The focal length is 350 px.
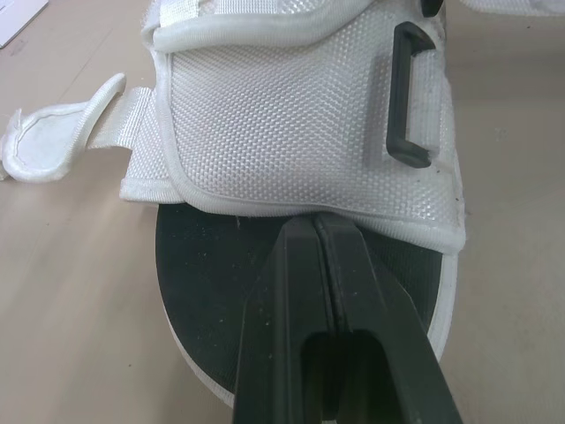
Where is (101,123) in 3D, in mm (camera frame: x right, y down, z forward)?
(-80, -39, 152)

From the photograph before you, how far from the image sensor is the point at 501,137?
10.7cm

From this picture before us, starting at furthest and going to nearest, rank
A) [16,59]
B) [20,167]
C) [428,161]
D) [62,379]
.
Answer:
[16,59], [20,167], [62,379], [428,161]

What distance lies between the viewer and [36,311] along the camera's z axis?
134mm

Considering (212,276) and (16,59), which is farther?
(16,59)

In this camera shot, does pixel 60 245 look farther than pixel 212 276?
Yes

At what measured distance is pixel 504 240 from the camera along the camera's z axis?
0.309 feet

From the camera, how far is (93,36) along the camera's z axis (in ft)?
0.756

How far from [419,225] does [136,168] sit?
8.5 cm

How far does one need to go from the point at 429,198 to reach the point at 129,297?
0.104 metres

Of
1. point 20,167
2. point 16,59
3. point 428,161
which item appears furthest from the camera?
point 16,59

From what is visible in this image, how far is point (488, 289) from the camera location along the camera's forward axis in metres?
0.090

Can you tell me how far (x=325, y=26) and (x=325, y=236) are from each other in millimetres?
56

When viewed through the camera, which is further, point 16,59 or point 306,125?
point 16,59

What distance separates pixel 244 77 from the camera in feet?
0.322

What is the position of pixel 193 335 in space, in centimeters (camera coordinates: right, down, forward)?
(-2.4, 3.4, 9.4)

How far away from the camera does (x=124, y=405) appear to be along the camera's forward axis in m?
0.102

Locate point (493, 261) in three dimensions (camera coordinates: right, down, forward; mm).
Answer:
(56, 13, 92)

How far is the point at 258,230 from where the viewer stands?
98 millimetres

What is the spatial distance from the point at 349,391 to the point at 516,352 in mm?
54

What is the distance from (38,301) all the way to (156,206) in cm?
6.0

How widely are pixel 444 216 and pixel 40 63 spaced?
0.902 ft

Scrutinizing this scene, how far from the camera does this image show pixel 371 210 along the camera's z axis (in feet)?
0.275
